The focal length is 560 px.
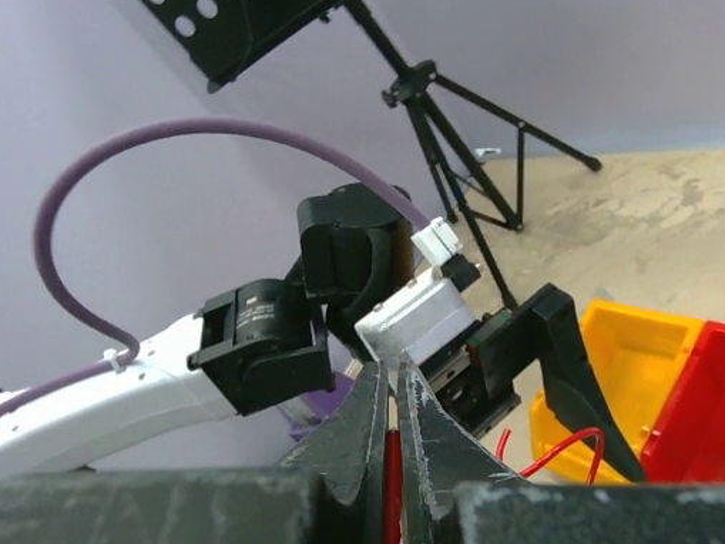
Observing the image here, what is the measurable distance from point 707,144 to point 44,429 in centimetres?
78.9

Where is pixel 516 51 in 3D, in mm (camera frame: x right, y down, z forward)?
(227, -324, 830)

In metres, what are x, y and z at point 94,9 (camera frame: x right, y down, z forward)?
(-0.321, -0.315, 0.711)

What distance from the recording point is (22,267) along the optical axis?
69.3 cm

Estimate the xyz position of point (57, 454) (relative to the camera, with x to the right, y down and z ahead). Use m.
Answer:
(-0.195, 0.117, 0.362)

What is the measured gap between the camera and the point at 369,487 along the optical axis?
6.7 centimetres

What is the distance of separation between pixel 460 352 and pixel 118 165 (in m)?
0.603

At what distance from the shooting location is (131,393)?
34.3 cm

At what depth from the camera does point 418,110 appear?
0.688 m

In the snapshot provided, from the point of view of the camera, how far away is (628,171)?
0.776 m

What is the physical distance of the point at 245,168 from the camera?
83.8 centimetres

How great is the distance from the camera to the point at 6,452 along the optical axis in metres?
0.358

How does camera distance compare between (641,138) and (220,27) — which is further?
(641,138)

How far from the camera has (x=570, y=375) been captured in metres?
0.304

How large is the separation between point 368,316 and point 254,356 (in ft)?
0.342

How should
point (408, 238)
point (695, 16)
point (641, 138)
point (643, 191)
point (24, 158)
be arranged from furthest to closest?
1. point (641, 138)
2. point (643, 191)
3. point (24, 158)
4. point (695, 16)
5. point (408, 238)

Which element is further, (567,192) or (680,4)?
(567,192)

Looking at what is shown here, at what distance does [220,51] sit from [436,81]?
0.849ft

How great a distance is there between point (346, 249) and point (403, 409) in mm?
219

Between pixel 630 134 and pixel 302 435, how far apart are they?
641 millimetres

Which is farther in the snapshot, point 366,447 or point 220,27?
point 220,27

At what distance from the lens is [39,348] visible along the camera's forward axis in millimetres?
710

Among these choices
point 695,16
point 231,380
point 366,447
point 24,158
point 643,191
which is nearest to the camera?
point 366,447
